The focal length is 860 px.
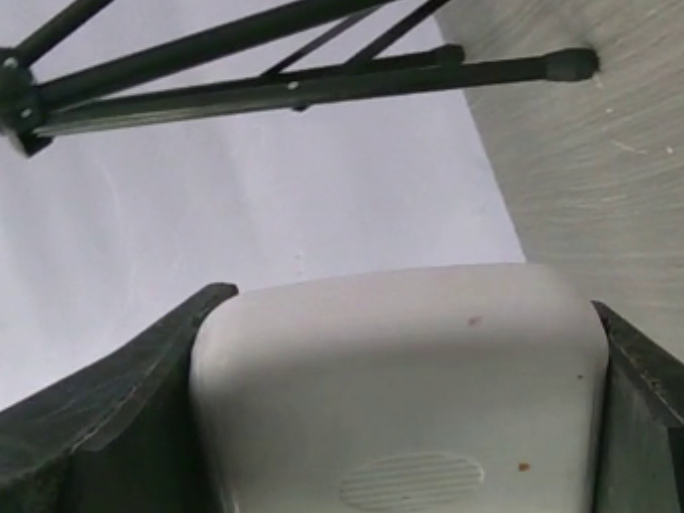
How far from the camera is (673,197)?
16.46 inches

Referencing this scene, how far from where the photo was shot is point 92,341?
2.446ft

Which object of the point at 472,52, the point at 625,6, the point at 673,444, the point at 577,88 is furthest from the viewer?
the point at 472,52

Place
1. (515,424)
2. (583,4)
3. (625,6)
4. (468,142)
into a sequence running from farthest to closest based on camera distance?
(468,142), (583,4), (625,6), (515,424)

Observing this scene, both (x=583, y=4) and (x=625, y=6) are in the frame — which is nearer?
(x=625, y=6)

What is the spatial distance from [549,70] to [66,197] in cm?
45.3

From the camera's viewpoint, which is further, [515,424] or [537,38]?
[537,38]

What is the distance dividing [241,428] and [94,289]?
0.657m

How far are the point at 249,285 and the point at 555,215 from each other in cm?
28.4

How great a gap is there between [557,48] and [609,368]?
40.2 cm

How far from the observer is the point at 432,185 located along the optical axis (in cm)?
75.7

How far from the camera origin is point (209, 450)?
0.394 feet

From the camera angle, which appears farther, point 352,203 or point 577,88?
point 352,203

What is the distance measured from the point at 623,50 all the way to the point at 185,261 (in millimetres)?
446

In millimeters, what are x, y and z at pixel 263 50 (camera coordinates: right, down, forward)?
(-59, -160, 669)

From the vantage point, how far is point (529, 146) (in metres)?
0.587

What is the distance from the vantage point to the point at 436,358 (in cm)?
11.1

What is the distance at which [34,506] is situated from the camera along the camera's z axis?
76mm

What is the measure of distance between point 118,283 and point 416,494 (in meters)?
0.655

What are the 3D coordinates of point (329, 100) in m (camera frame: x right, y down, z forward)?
(-0.006, -0.085, 0.465)

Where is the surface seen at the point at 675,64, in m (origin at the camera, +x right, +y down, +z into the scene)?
(0.150, -0.086, 0.371)

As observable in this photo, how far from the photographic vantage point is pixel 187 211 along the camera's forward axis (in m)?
0.749

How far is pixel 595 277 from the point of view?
562 mm
